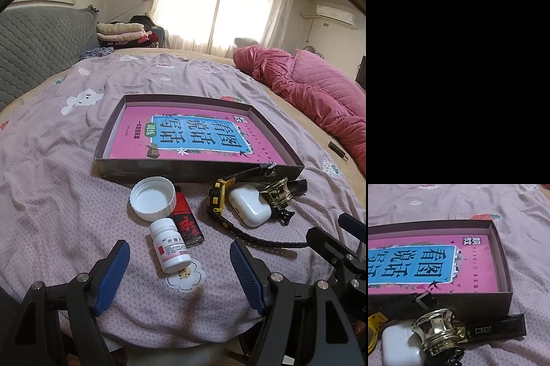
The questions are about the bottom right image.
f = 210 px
nearest pick (the white earbud case at column 401, row 347, the shallow dark box at column 504, row 261): white earbud case
depth at the black bar at column 496, row 327 (centimetres): 20.1
est. distance the black bar at column 496, row 327 to the shallow dark box at column 504, row 261 (centimetres): 9.9
